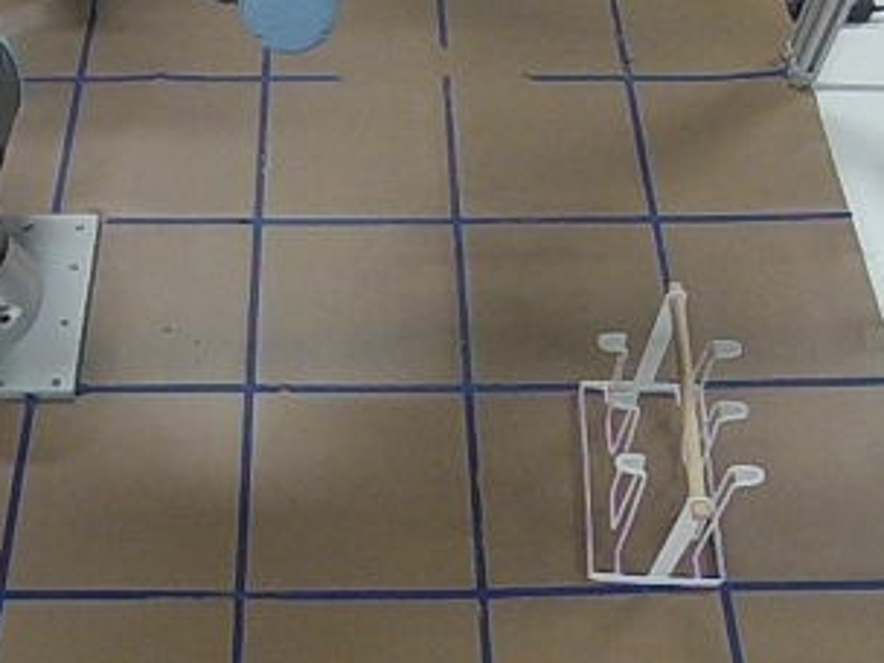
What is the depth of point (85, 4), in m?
1.495
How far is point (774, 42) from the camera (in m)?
1.430
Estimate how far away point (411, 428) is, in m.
1.156
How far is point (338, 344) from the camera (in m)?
1.210
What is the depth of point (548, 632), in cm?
104.0
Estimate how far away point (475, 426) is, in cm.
115.3
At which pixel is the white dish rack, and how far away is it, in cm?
(661, 495), 110.7 cm
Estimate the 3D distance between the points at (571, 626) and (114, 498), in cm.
48.1
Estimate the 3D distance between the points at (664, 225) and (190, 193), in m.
0.576
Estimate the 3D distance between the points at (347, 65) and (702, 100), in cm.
46.7
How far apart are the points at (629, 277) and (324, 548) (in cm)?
48.9
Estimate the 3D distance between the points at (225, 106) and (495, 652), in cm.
79.5
